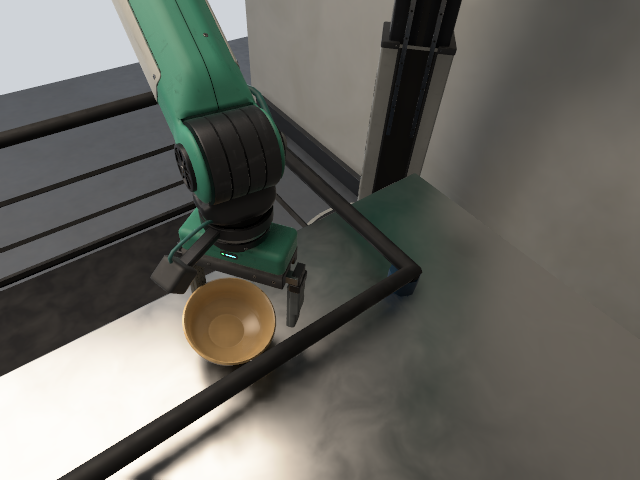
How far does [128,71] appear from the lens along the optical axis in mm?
2849

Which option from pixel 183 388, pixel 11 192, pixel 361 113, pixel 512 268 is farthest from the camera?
pixel 11 192

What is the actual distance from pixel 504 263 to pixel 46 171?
2245 mm

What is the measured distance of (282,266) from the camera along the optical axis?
0.410m

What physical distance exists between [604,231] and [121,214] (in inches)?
73.64

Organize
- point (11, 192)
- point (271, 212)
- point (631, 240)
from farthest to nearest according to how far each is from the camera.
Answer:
point (11, 192)
point (631, 240)
point (271, 212)

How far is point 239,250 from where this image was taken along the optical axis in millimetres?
401

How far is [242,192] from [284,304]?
0.255 m

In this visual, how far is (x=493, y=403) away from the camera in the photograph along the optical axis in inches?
19.48

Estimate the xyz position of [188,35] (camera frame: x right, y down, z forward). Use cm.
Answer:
(-10.5, -16.3, 34.0)

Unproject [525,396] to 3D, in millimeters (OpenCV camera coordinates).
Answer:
(242, 184, 502)

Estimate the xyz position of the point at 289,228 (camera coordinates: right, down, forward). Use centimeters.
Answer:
(-3.1, -1.2, 42.9)

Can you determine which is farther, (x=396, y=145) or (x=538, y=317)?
(x=396, y=145)

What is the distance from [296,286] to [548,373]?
0.337 metres

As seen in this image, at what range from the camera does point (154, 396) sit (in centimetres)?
48.1

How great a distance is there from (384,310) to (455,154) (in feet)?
3.647

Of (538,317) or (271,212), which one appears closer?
(271,212)

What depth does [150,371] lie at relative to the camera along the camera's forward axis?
1.642 ft

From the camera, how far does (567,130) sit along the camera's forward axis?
3.851 feet

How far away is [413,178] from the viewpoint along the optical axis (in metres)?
0.767

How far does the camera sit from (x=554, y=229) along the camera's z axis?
4.377 ft

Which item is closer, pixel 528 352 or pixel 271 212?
pixel 271 212

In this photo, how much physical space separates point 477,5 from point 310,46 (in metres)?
0.904
